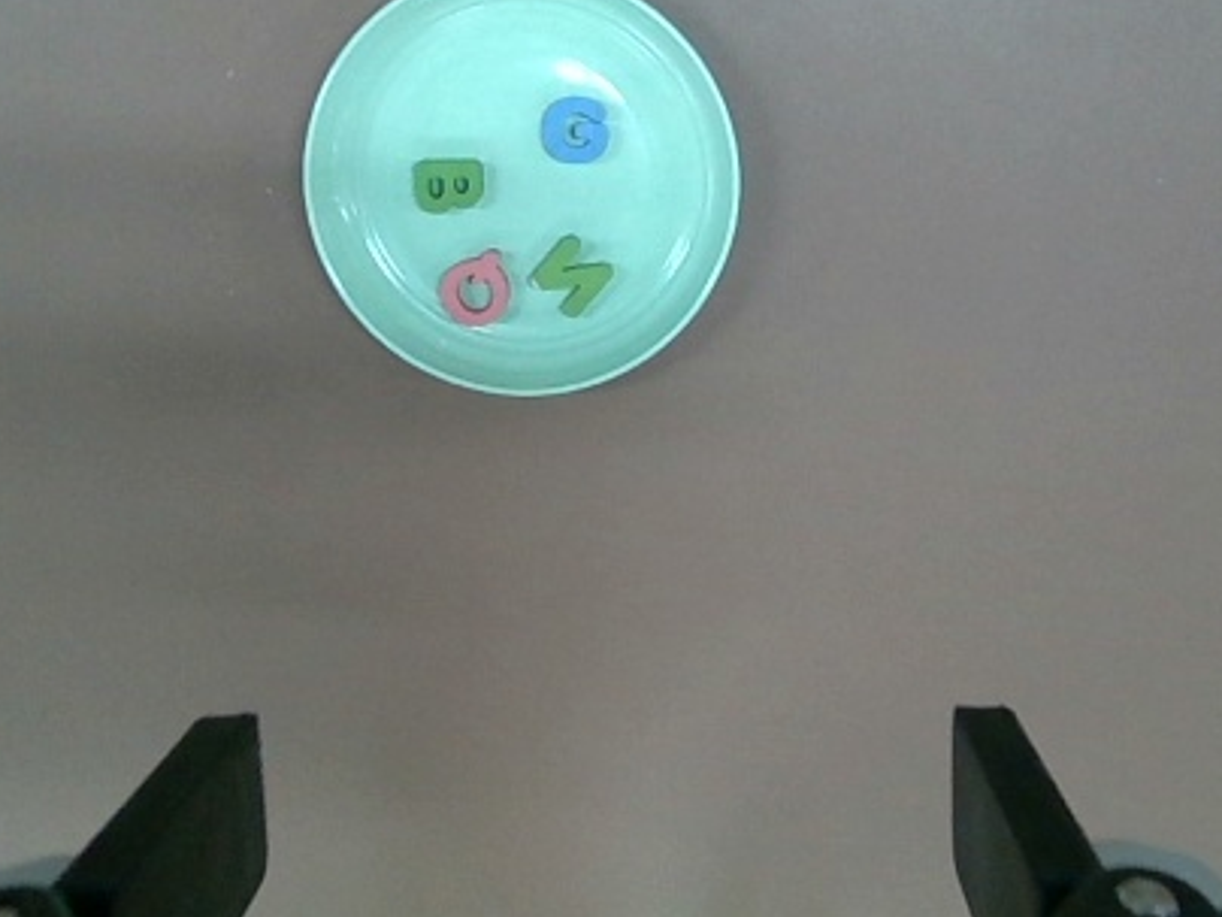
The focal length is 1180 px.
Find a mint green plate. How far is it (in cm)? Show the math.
Position in the image: (518, 164)
Opposite edges: (303, 180), (739, 180)
Apparent span = 739 − 303 = 436 px
Actual span ≈ 19.9 cm
Distance = focal length × actual span ÷ apparent span = 1180 × 19.9 ÷ 436 = 53.9 cm
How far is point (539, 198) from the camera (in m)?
0.56
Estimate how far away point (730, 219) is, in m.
0.54
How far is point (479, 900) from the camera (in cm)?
64.2
